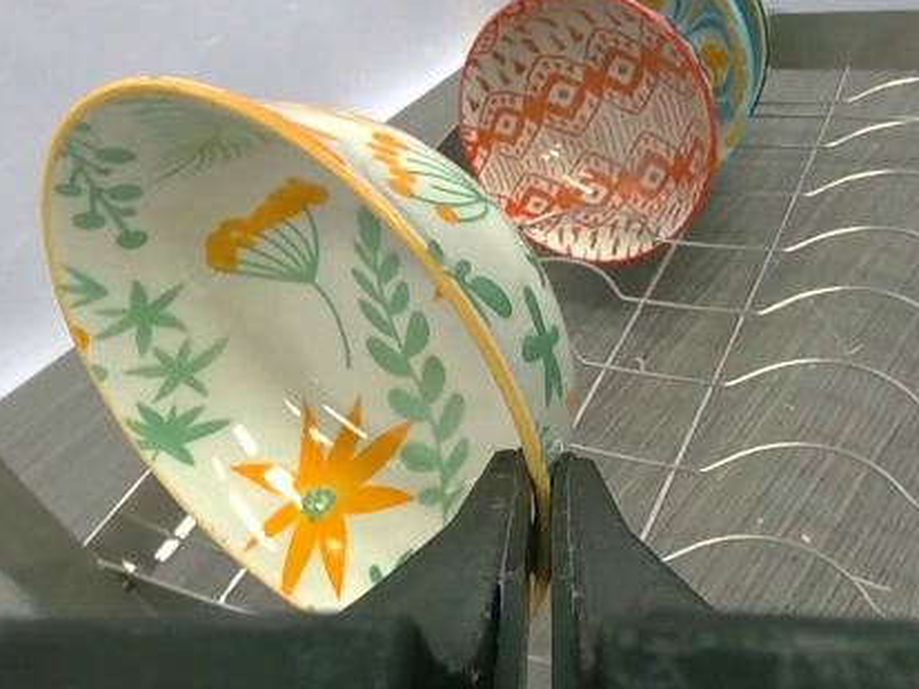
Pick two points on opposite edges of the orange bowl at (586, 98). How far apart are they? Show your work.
Physical size ≈ 11.6 cm
Edges: (497, 15), (686, 227)
Size in the image = sqrt((686 - 497)^2 + (227 - 15)^2) = 284 px
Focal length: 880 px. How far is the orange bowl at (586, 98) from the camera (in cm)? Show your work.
Distance = focal length * physical size / size in the image = 880 * 11.6 / 284 = 35.9 cm
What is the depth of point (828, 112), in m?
0.496
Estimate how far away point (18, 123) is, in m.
0.469
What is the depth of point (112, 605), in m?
0.285
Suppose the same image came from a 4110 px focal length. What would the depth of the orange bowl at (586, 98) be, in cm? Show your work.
Distance = focal length * physical size / size in the image = 4110 * 11.6 / 284 = 167.9 cm
